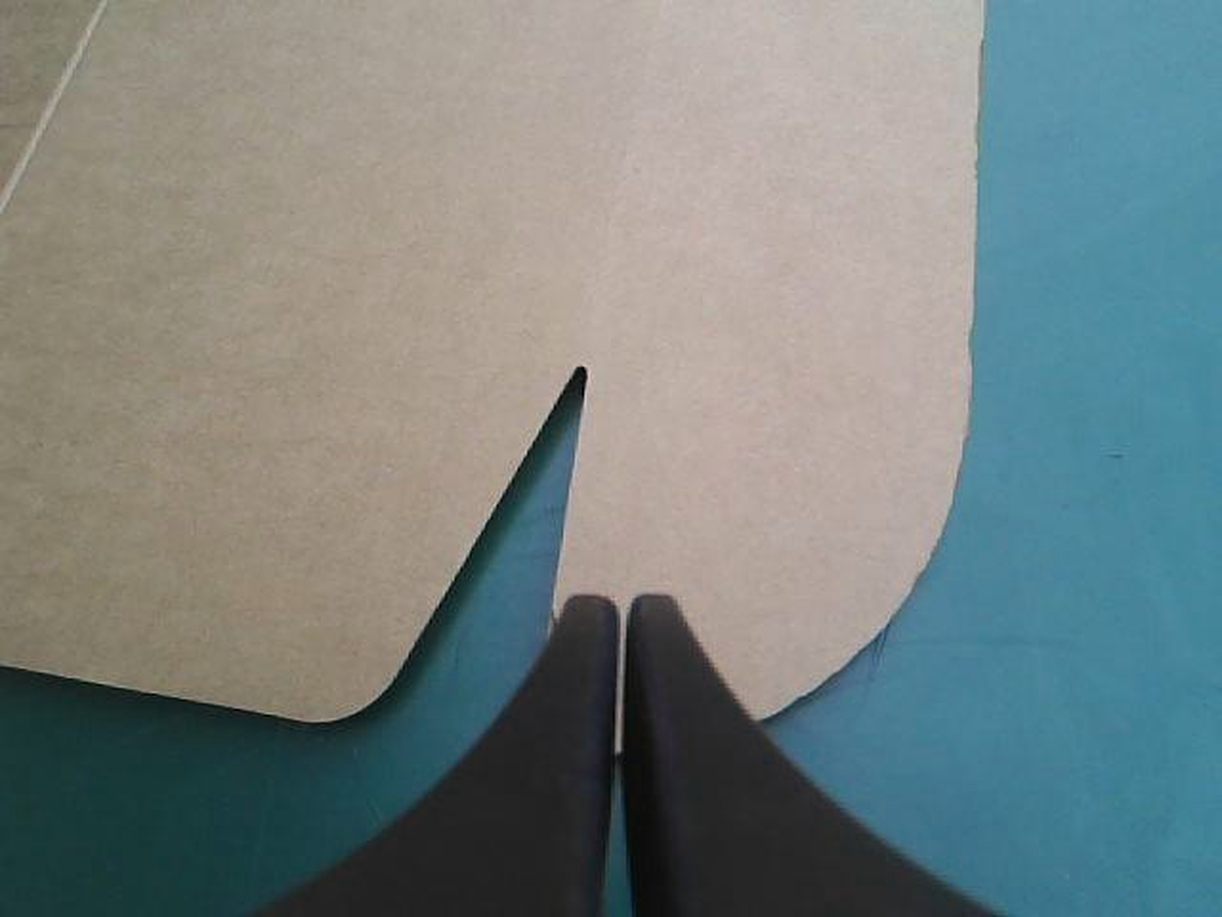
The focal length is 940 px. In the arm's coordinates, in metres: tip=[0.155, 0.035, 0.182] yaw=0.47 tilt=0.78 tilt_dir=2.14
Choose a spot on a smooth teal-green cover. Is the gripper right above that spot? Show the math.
Smooth teal-green cover: pixel (1024, 734)
Spot straight below the gripper: (651, 733)
Offset right in the image ~ 0.082 m
Offset up in the image ~ 0.002 m
Image right, in the arm's axes = (cos(yaw), sin(yaw)) = (cos(0.47), sin(0.47)) = (0.892, 0.453)
Image up, in the arm's axes = (-sin(yaw), cos(yaw)) = (-0.453, 0.892)
Move = offset right * image right + offset up * image up = 0.082 * (0.892, 0.453) + 0.002 * (-0.453, 0.892) = (0.072, 0.039) m
New position = tip + move = (0.155, 0.035) + (0.072, 0.039) = (0.227, 0.074) m
Length of the move = sqrt(0.072**2 + 0.039**2) = 0.082 m
Lined up (within 0.02 m)? 0.082 >= 0.02, so no
